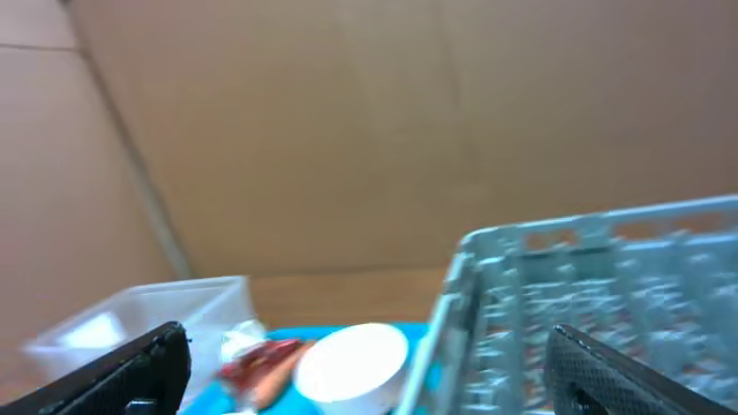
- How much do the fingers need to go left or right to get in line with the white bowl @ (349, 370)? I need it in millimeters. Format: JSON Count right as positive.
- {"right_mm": -20}
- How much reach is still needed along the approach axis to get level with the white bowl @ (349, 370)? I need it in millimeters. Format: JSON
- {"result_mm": 239}
